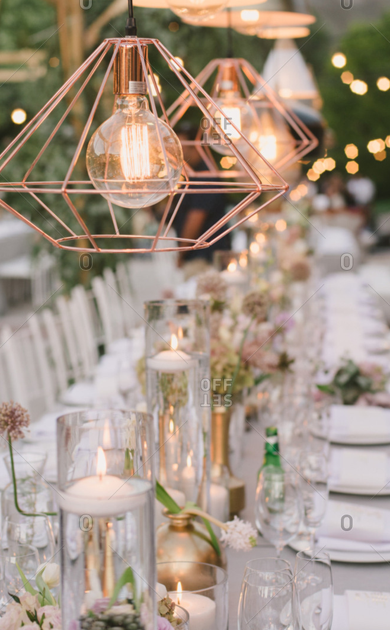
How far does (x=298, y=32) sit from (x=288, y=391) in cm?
144

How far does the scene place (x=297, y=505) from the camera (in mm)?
1748

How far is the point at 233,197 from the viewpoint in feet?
40.6

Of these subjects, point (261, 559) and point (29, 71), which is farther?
point (29, 71)

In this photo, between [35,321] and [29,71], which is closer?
[35,321]

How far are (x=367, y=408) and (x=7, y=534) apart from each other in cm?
148

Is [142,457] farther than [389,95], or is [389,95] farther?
[389,95]

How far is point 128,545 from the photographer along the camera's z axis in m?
0.97

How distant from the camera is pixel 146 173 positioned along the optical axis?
113 cm

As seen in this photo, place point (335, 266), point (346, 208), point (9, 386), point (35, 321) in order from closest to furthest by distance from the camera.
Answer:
point (35, 321) < point (9, 386) < point (335, 266) < point (346, 208)

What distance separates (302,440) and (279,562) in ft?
2.76

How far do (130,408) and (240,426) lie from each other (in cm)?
30

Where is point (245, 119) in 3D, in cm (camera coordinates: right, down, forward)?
(13, -50, 236)

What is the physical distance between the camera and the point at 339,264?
304 inches

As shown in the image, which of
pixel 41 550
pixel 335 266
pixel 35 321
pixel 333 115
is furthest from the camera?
pixel 333 115

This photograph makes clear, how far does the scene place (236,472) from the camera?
2.36 meters

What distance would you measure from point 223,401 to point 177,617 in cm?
96

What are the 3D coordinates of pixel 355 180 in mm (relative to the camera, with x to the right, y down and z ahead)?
(3474, -2921, 19844)

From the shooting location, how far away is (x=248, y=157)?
2918 millimetres

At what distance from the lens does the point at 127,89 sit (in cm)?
117

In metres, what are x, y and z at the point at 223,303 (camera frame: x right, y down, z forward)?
(0.08, -0.03, 2.51)

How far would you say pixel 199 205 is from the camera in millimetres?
5539

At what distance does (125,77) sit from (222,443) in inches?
46.5
